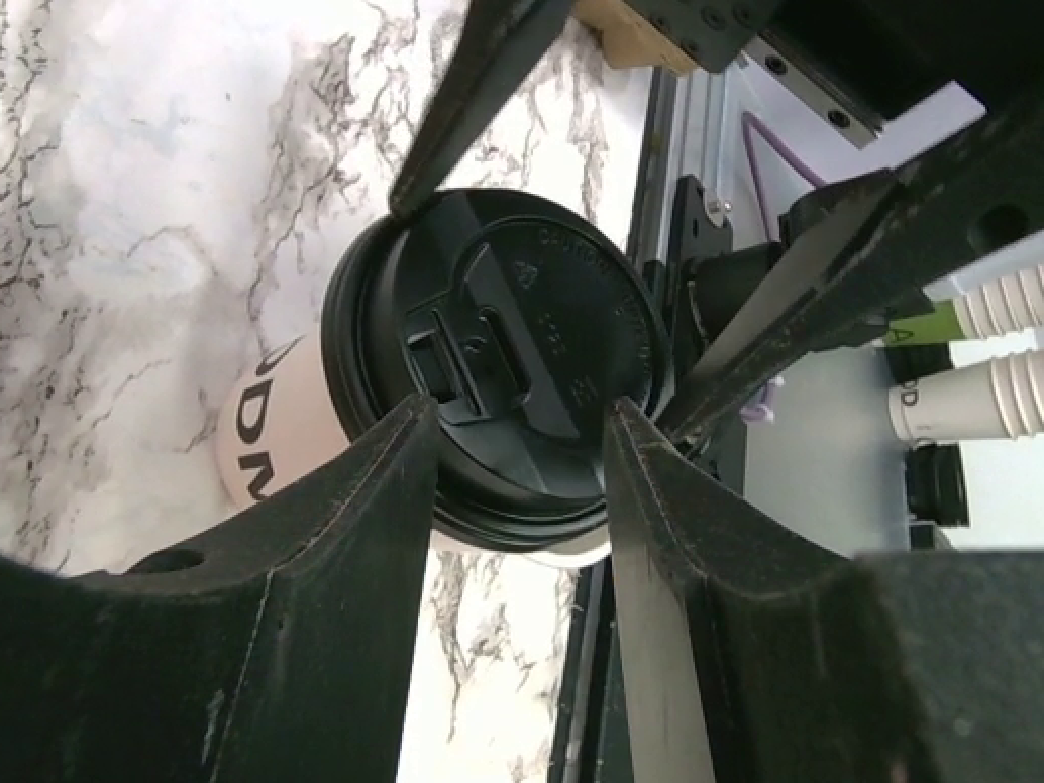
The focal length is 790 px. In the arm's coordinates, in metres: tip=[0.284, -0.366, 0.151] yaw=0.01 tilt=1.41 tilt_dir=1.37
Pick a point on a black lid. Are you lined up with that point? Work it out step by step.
Black lid: pixel (495, 305)
Going straight down, the gripper lands at: (462, 430)
Error right in the picture ~ 0.008 m
Error up in the picture ~ 0.031 m
Picture right, in the arm's axes = (cos(yaw), sin(yaw)) = (cos(0.01), sin(0.01)) = (1.000, 0.010)
Picture up, in the arm's axes = (-sin(yaw), cos(yaw)) = (-0.010, 1.000)
Move = error right * picture right + error up * picture up = 0.008 * (1.000, 0.010) + 0.031 * (-0.010, 1.000) = (0.008, 0.031) m
Goal = tip + move = (0.284, -0.366) + (0.008, 0.031) = (0.292, -0.335) m
Distance to move = sqrt(0.008**2 + 0.031**2) = 0.032 m
Lined up (within 0.02 m)? 0.032 >= 0.02, so no
